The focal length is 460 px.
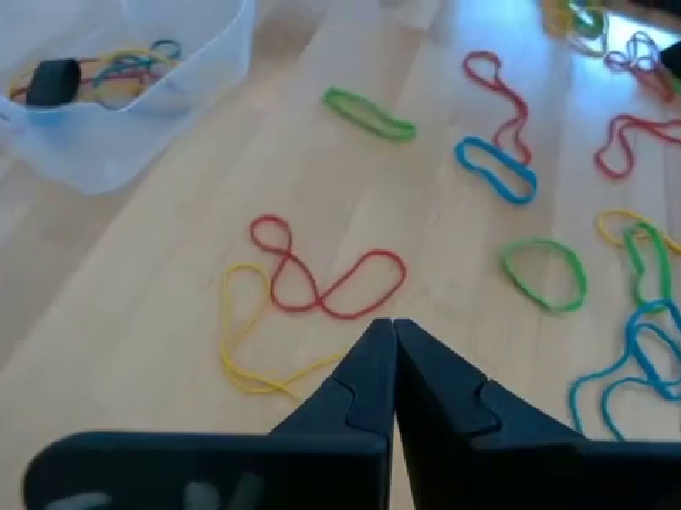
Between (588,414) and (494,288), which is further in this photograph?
(494,288)

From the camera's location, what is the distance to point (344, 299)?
0.29 meters

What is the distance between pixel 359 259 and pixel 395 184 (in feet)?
0.23

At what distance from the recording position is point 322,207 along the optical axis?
0.32 m

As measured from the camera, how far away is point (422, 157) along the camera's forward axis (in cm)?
35.7

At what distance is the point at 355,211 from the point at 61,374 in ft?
0.66

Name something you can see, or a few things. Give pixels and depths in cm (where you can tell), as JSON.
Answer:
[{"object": "red band", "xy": [318, 299]}, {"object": "small black block", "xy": [54, 81], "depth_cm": 30.2}]

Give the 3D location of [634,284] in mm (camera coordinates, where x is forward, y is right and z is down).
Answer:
(328, 211, 21)

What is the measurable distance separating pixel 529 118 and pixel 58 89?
36.5cm

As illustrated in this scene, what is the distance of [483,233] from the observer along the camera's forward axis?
1.082 feet

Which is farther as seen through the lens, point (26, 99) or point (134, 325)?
point (26, 99)

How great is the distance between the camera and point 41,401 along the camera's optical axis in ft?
0.76

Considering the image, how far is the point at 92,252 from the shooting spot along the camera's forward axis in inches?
10.84

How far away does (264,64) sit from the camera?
382mm

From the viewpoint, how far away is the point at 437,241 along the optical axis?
1.049ft

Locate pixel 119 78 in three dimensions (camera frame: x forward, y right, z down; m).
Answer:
(0.346, -0.167, -0.134)

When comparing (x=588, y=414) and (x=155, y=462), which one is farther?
(x=588, y=414)

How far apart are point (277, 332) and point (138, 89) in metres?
0.22
